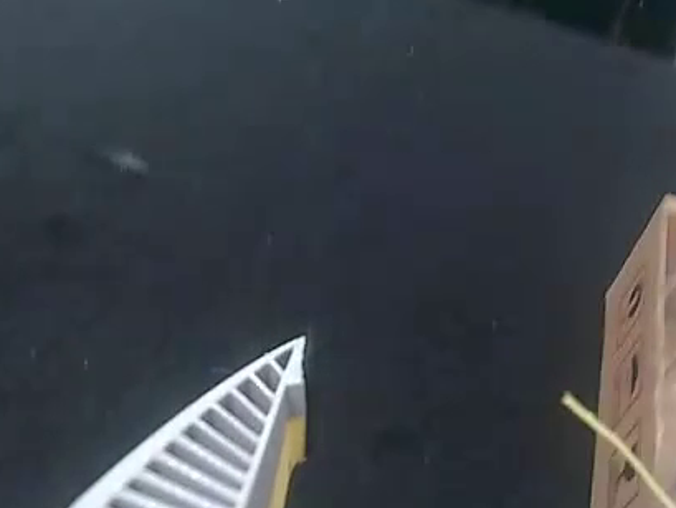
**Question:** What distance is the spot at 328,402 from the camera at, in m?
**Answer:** 0.241 m or so.

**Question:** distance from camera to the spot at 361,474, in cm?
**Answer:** Maybe 22.6 cm.

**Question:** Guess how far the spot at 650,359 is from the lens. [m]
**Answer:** About 0.215 m.

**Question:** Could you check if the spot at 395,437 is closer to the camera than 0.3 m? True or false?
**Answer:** True

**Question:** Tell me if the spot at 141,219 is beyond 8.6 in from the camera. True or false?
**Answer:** True

